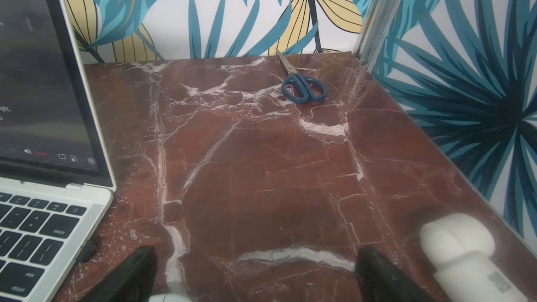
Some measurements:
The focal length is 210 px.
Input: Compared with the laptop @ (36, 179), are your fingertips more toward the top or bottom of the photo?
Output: bottom
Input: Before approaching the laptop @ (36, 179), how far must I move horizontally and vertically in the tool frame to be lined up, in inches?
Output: left 8.6 inches and down 1.7 inches
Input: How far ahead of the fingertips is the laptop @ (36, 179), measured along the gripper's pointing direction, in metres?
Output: about 0.106 metres
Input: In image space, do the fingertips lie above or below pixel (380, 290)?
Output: above
